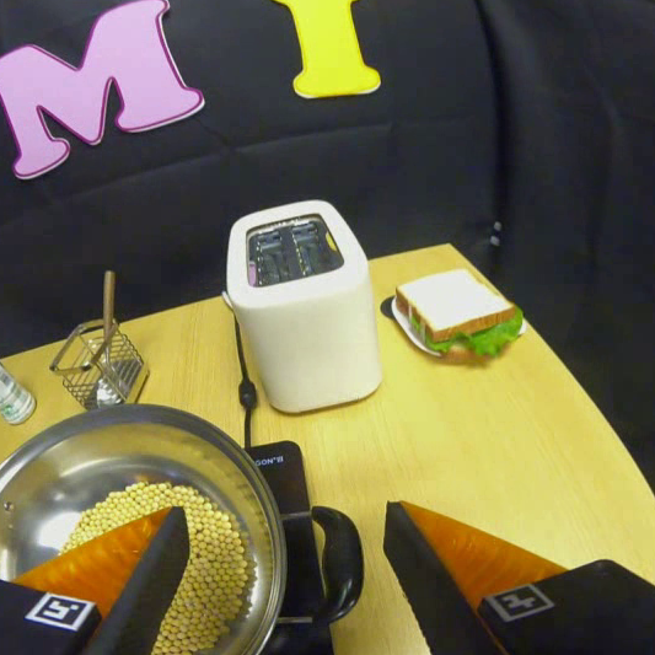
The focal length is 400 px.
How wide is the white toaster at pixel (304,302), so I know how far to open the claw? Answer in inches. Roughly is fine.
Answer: around 5in
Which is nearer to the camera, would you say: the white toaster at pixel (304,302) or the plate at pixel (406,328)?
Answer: the white toaster
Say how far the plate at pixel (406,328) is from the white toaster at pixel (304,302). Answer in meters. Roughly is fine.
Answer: around 0.19m
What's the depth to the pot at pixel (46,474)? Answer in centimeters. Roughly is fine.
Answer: around 29cm
